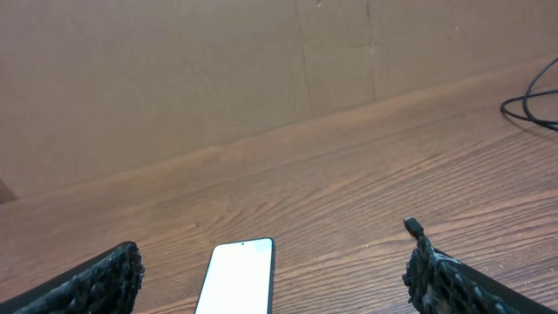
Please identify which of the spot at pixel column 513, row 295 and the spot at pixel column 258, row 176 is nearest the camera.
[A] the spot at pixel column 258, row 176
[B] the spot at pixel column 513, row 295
B
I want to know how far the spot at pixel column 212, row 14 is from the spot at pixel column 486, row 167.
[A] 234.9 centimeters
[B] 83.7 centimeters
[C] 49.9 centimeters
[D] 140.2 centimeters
C
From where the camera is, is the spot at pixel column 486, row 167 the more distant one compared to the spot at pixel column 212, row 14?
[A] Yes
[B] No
B
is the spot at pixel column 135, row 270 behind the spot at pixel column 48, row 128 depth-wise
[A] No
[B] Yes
A
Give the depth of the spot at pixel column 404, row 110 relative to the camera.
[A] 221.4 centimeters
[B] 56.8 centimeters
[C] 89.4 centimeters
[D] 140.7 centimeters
B
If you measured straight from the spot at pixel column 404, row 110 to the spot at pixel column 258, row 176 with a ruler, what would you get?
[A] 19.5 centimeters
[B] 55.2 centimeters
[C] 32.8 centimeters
C
